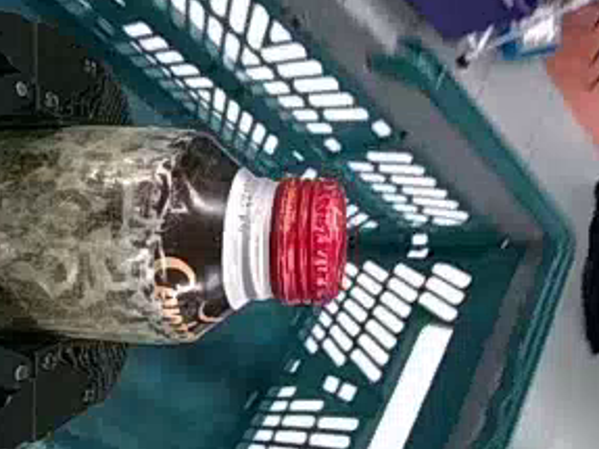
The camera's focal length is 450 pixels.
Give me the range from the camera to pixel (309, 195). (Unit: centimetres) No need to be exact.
14 centimetres

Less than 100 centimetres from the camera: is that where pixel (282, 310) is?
yes

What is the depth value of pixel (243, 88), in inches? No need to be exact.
13 inches

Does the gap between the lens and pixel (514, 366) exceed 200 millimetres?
yes

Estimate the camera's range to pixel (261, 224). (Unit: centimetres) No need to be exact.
14 centimetres

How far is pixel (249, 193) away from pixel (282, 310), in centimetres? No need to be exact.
33 centimetres

